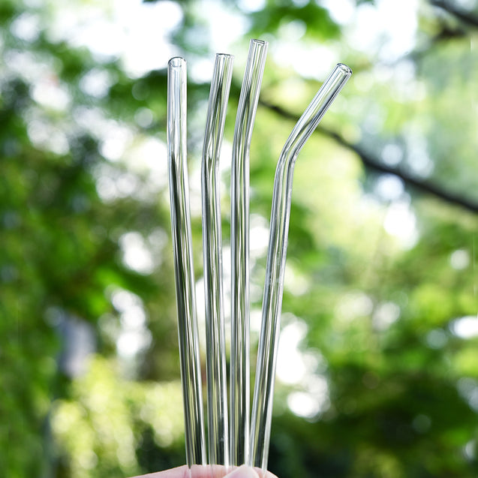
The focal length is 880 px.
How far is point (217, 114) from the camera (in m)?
0.364
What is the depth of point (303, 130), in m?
0.371
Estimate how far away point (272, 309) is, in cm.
37.7
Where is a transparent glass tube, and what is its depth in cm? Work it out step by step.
Pixel: (242, 253)
Opposite edges: (235, 463), (254, 40)
Apparent size = sqrt((254 - 235)^2 + (463 - 40)^2) = 423 px
Real size: about 18.0 cm
Depth = focal length * real size / apparent size = 880 * 18.0 / 423 = 37.4 cm
